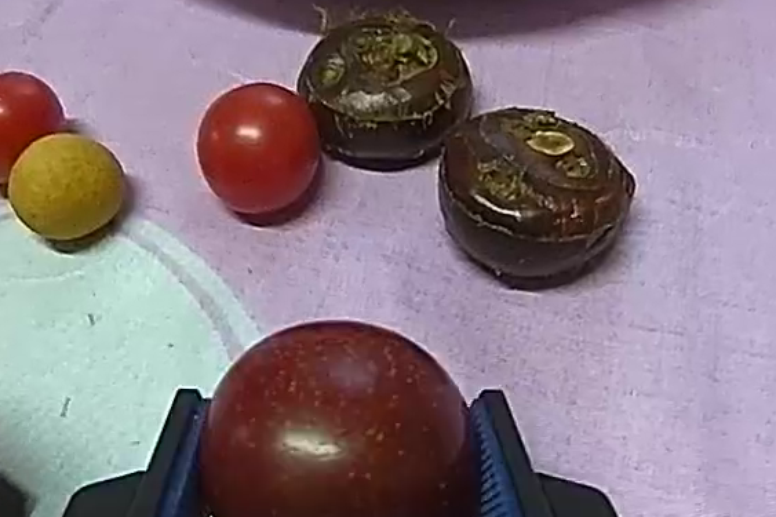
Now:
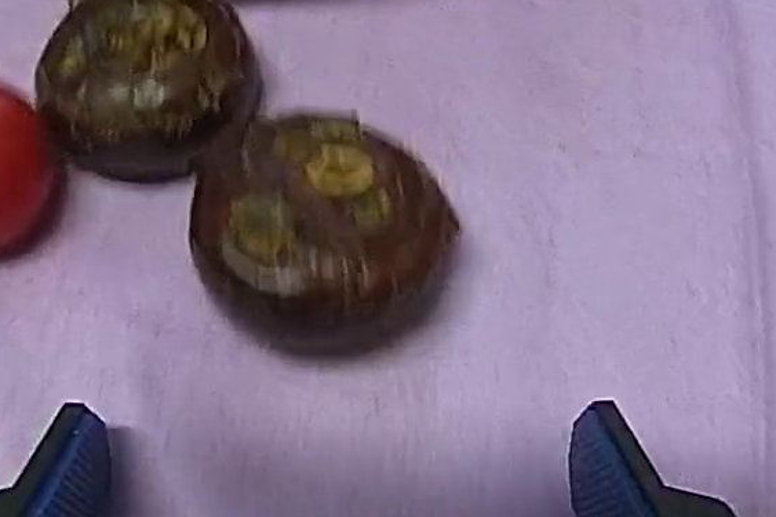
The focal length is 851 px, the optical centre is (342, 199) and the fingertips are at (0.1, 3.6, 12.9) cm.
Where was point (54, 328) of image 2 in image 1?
[325, 269]
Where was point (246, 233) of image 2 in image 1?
[490, 184]
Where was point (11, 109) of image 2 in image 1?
[290, 104]
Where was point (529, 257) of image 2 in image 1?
[683, 215]
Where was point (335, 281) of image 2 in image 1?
[557, 217]
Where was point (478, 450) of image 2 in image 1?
[655, 348]
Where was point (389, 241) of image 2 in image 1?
[591, 192]
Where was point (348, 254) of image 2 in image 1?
[564, 199]
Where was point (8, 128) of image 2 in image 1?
[289, 118]
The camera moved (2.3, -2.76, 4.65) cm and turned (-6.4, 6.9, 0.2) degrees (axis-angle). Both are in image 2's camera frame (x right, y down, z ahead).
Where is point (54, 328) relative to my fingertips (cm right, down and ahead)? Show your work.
In image 1: (325, 269)
Lens distortion: too large to triangulate
Estimated depth ≈ 13.8 cm
Right of the camera ≈ -4.9 cm
Down from the camera ≈ 2.2 cm
Offset = (right, down, depth) − fingertips = (-4.9, 2.2, 13.8) − (0.1, 3.6, 12.9) = (-5.0, -1.4, 0.9) cm
If I closed now, would that point be between the fingertips? no
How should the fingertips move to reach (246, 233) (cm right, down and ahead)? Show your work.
In image 1: (490, 184)
Lens distortion: small
With the camera's turn undone = (490, 184) rotated by (6.4, -6.9, -0.2) degrees = (387, 89)
Disparity in y = 89 − 233 = -144 px
Pixels from centre = 89 − 199 = -110 px
Depth = (focal length × move down − pixels from centre × move ahead) / disparity = (851 × (-2.76) − (-110) × 4.65) / (-144) = (-2348.76 − (-511.5)) / (-144) = -1837.26 / (-144) = 12.8 cm
Right of the camera = (x − centre x) × depth / focal length = (246 − 342) × 12.8 / 851 = -1.4 cm
Down from the camera = (y − centre y) × depth / focal length = (233 − 199) × 12.8 / 851 = 0.5 cm
Offset = (right, down, depth) − fingertips = (-1.4, 0.5, 12.8) − (0.1, 3.6, 12.9) = (-1.5, -3.1, -0.1) cm
If I closed now, would that point be between the fingertips? no
